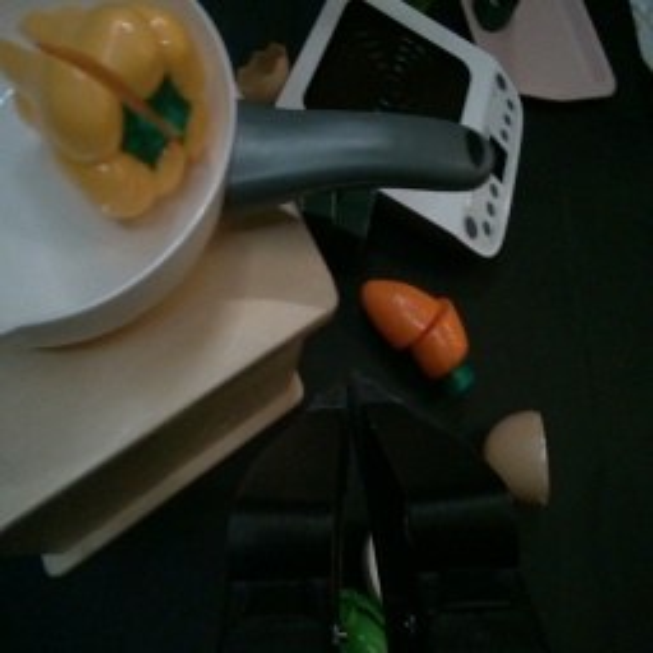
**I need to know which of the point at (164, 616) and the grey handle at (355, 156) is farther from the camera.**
The point at (164, 616).

